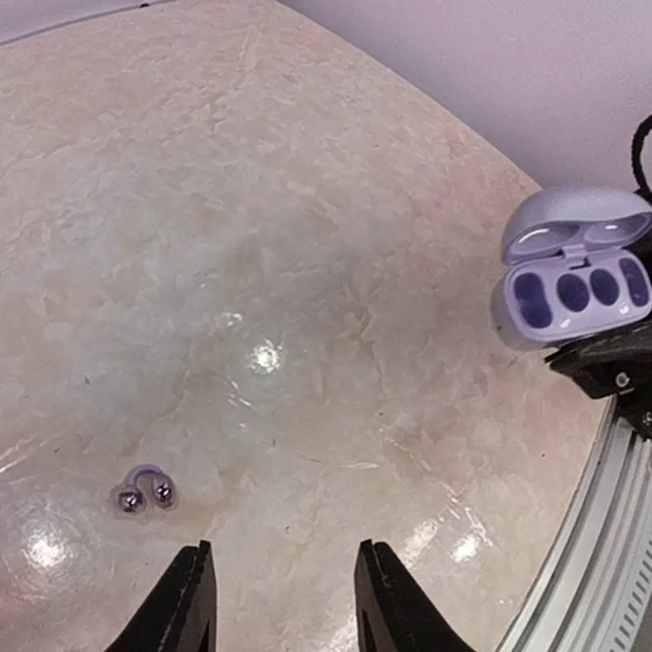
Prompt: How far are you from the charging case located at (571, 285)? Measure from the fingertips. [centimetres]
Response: 11.8 cm

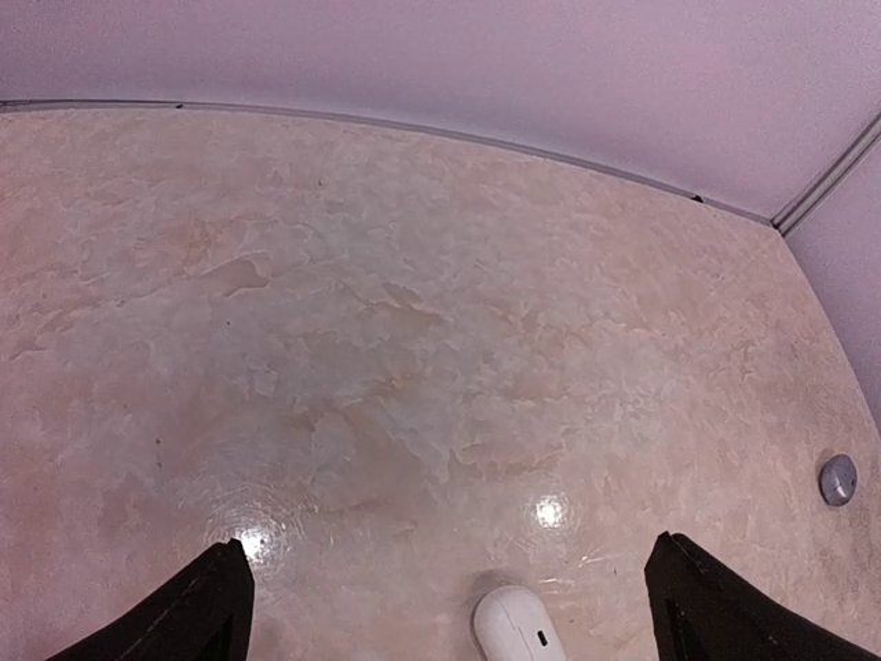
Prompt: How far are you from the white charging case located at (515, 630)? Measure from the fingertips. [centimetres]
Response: 15.8 cm

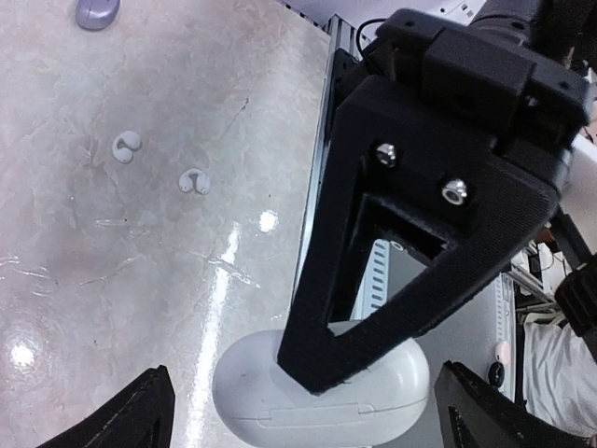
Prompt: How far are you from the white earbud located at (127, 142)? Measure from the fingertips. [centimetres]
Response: 24.6 cm

